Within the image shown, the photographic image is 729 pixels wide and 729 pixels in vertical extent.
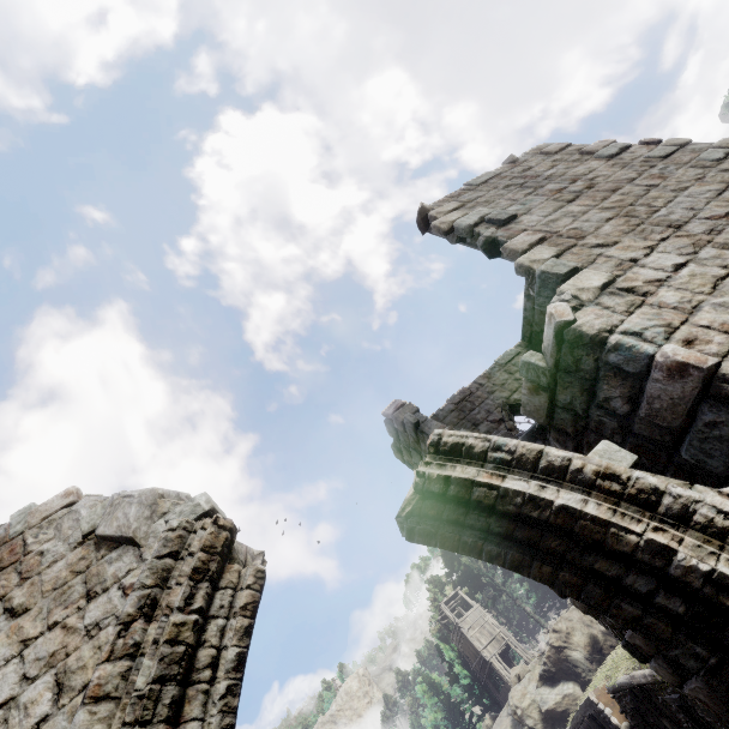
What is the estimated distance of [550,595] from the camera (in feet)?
148

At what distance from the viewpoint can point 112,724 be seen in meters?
2.13

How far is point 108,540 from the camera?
3.23m

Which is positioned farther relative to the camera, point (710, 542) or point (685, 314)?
point (685, 314)

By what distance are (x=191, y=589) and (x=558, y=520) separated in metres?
2.54

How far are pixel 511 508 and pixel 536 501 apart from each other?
180 millimetres

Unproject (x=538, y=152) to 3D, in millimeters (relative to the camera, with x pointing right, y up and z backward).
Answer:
(3838, 4659, -8533)

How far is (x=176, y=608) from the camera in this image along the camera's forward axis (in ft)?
8.24

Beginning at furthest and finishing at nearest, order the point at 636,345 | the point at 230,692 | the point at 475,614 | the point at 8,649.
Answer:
the point at 475,614
the point at 636,345
the point at 8,649
the point at 230,692

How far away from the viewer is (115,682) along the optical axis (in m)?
2.22

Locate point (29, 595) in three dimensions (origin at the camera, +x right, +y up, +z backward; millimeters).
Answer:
(-2669, -1839, -3005)

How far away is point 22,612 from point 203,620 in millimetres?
1541

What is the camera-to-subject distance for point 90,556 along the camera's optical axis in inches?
124

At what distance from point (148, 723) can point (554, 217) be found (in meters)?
7.10

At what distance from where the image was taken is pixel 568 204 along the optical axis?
6.23 metres

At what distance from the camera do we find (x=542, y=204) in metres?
6.46

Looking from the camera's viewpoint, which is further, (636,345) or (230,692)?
(636,345)

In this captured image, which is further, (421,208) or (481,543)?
(421,208)

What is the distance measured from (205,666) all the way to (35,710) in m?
1.07

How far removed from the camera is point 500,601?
181ft

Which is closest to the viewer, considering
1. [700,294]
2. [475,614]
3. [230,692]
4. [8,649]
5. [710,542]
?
[710,542]

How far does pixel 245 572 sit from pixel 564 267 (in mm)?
4662

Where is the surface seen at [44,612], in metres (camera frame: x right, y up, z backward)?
(-2.43, -1.88, -2.87)
